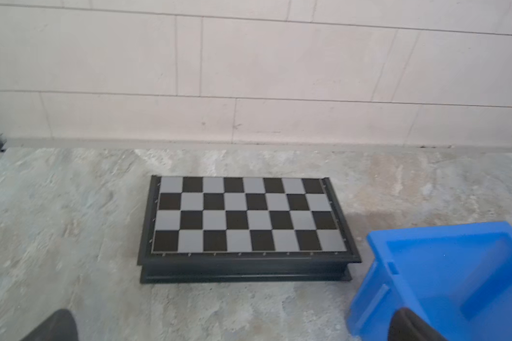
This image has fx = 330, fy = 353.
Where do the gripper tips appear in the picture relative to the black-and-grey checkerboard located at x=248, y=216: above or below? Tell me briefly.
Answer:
In the picture, the gripper tips are below the black-and-grey checkerboard located at x=248, y=216.
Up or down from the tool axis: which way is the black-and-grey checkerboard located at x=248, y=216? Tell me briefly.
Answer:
Shift down.
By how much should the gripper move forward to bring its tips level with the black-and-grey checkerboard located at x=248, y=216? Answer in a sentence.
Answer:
The forward distance from the fingertips along the tool axis to the black-and-grey checkerboard located at x=248, y=216 is 24.5 centimetres.
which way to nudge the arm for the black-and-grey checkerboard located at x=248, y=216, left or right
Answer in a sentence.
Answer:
For alignment with the black-and-grey checkerboard located at x=248, y=216, the direction of travel is right.
